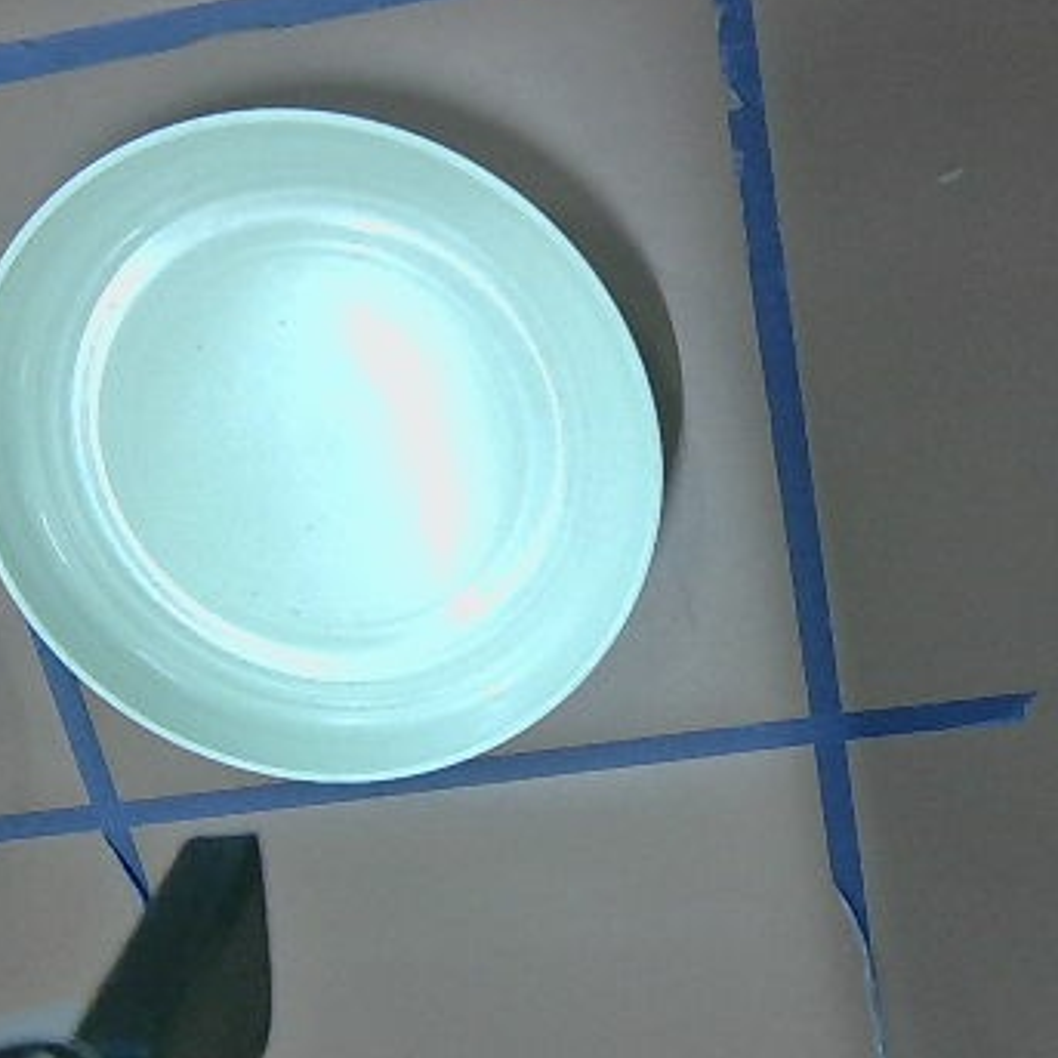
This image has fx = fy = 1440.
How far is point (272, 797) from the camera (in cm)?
47.2
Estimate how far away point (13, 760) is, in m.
0.474
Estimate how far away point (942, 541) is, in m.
0.422
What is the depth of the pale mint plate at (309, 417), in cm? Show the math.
Physical size: about 19.6 cm
Edge pixels: (311, 112), (311, 778)
Size in pixels = 778 - 112 = 666 px
Distance = focal length * physical size / size in pixels = 1440 * 19.6 / 666 = 42.4 cm
